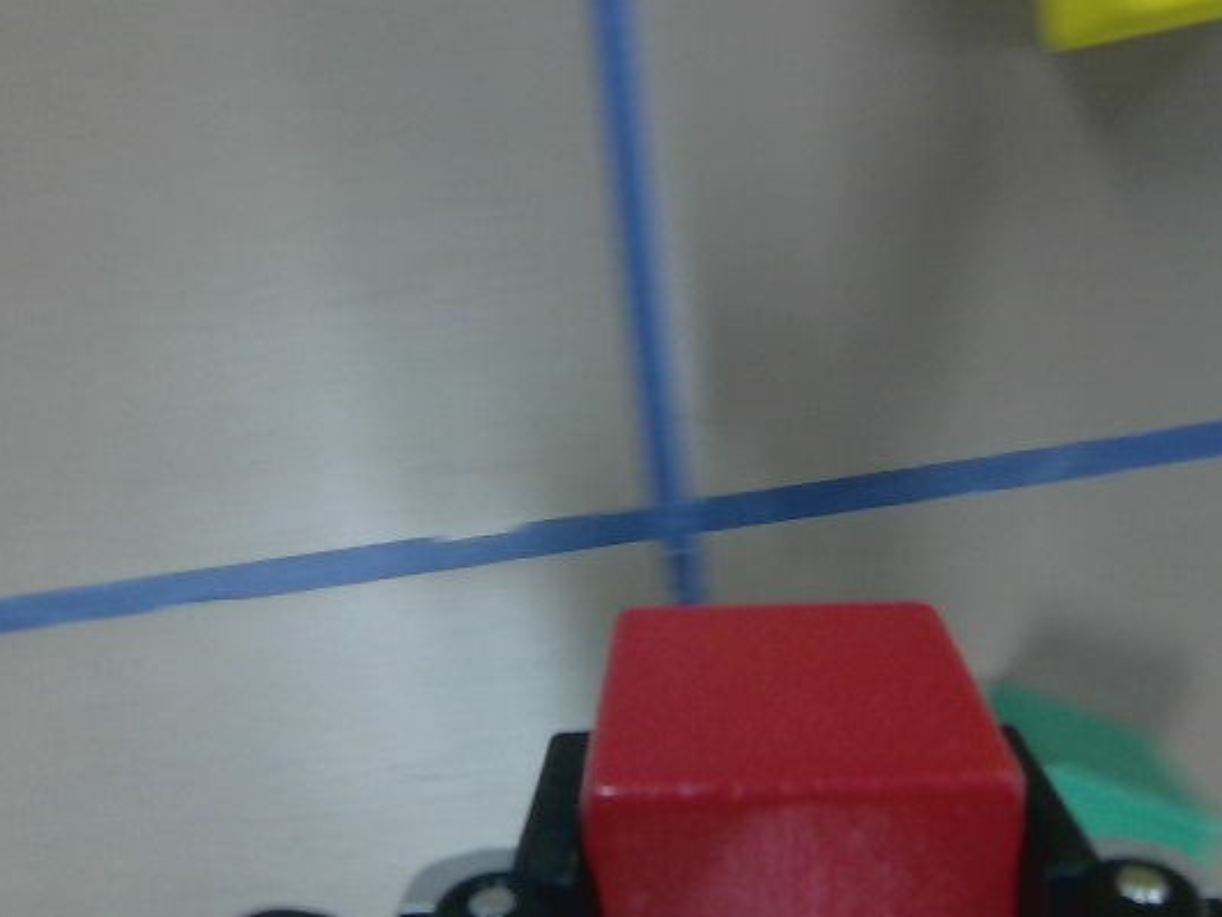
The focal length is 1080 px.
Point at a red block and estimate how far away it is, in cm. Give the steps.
Pixel: (807, 780)
Edges: (586, 777), (1021, 777)
Apparent size = 1021 - 586 = 435 px
True size ≈ 4.8 cm
Distance from the camera = focal length * true size / apparent size = 1080 * 4.8 / 435 = 11.9 cm
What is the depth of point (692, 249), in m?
0.288
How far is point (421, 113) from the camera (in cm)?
28.0
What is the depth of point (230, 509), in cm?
30.2
